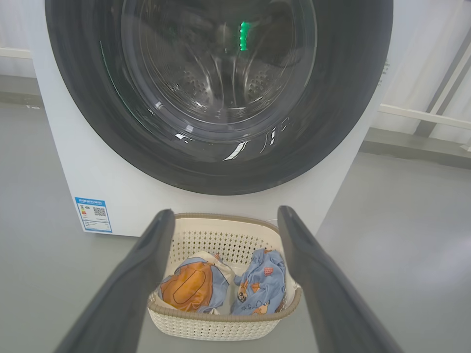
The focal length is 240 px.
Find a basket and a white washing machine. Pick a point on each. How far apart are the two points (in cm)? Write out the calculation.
Basket: pixel (229, 236), depth ≈ 58.9 cm
White washing machine: pixel (212, 96), depth ≈ 45.8 cm
Gap in the image plane ≈ 29.3 cm
Depth gap = 58.9 - 45.8 = 13.1 cm
Distance = √(gap in the image plane² + depth gap²) = √(29.3² + 13.1²) = 32.1 cm
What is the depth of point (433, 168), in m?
1.35
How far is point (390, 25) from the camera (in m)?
0.32
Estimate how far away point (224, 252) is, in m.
0.61
